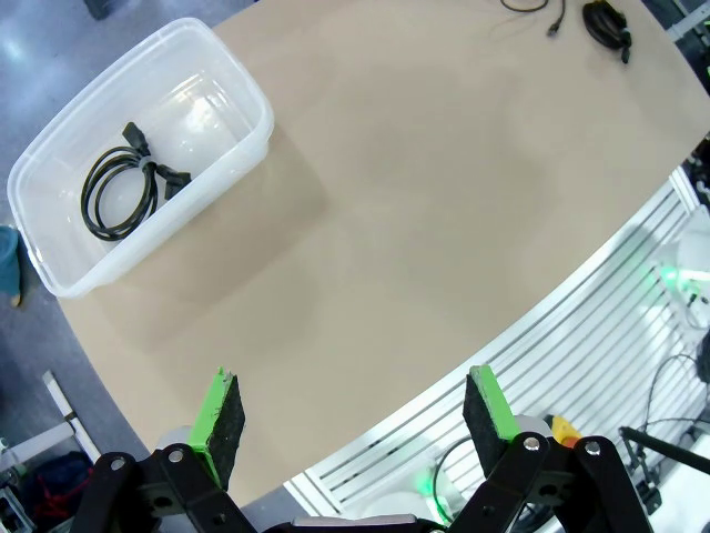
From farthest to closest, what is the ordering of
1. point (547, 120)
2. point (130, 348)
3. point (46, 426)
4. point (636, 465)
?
1. point (46, 426)
2. point (636, 465)
3. point (547, 120)
4. point (130, 348)

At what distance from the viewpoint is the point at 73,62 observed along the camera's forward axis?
1.36m

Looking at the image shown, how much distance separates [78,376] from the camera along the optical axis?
1.29 meters

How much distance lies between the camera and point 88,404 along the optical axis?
4.216 feet

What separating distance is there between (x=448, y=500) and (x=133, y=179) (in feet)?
2.35

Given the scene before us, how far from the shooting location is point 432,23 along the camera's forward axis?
515 millimetres

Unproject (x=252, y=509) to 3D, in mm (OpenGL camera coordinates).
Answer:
(-372, -849, -1253)

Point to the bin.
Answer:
[257, 117]

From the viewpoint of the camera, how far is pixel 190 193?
1.258 feet

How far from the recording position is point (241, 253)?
49.1 cm

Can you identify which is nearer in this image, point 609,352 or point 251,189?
point 251,189

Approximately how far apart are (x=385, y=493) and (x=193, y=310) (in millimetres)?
448

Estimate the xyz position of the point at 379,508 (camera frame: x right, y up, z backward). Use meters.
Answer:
(0.042, -0.398, -0.606)

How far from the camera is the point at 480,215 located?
1.657ft

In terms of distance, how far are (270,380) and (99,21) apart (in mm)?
1959

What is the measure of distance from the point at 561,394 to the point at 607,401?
0.385 ft

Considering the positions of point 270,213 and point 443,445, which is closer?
point 270,213

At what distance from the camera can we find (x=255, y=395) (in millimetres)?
485
